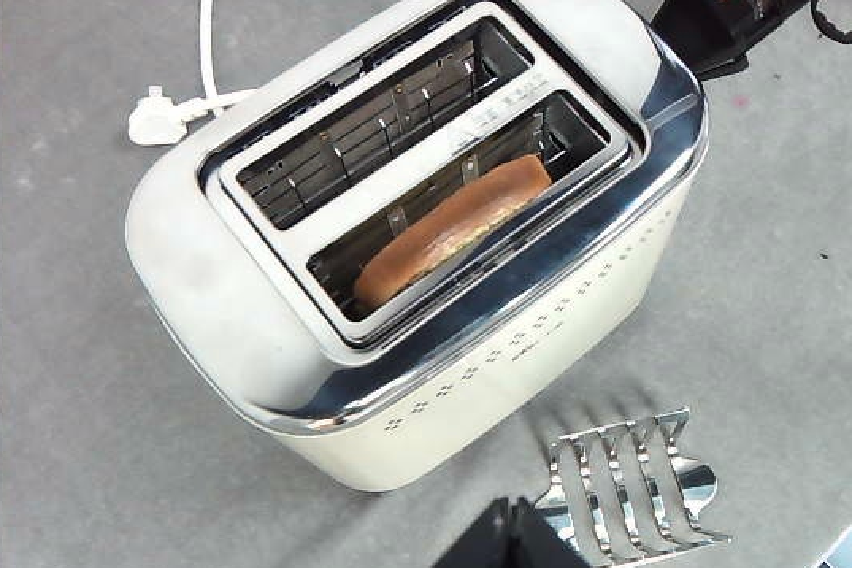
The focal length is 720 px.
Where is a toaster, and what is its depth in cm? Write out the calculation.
Location: (467, 359)
Edges: (206, 380), (663, 43)
Apparent size = √((663 − 206)² + (380 − 43)²) = 568 px
Real size ≈ 24.5 cm
Depth = focal length × real size ÷ apparent size = 720 × 24.5 ÷ 568 = 31.1 cm
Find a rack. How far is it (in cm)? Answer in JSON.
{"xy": [633, 484], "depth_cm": 44.6}
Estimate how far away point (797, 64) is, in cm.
54.3
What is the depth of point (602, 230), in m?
0.30
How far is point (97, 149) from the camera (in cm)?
52.5
